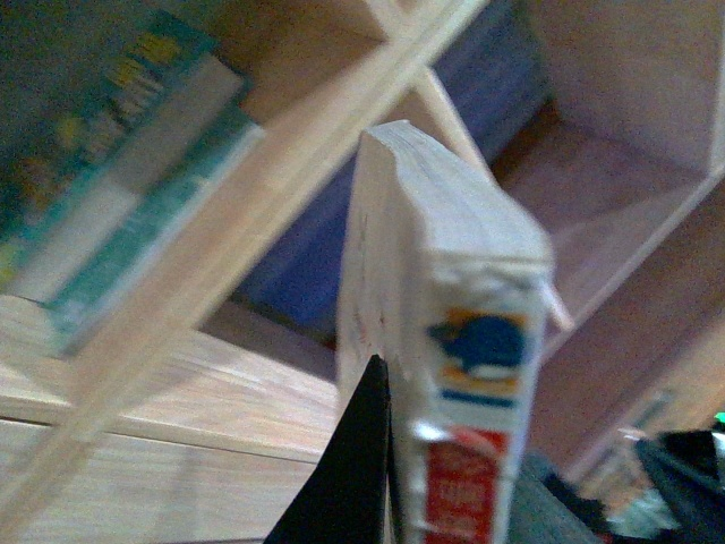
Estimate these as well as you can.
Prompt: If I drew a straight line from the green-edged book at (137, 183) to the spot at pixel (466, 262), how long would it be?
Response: The 3D distance between the green-edged book at (137, 183) and the spot at pixel (466, 262) comes to 35.8 cm.

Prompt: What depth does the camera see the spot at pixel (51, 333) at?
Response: The camera is separated from the spot at pixel (51, 333) by 34.6 cm.

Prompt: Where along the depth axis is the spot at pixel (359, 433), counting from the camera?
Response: The z-distance from the camera to the spot at pixel (359, 433) is 7.4 cm.

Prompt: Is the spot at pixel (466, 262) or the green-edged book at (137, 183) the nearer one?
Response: Checking the spot at pixel (466, 262) against the green-edged book at (137, 183), the one with less depth is the spot at pixel (466, 262).

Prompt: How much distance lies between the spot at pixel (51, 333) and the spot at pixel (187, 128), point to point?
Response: The distance of the spot at pixel (51, 333) from the spot at pixel (187, 128) is about 19.1 cm.

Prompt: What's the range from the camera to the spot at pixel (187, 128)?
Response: Looking through the camera, the spot at pixel (187, 128) is about 35.3 cm away.

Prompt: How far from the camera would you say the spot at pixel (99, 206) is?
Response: The depth at the spot at pixel (99, 206) is 35.0 cm.

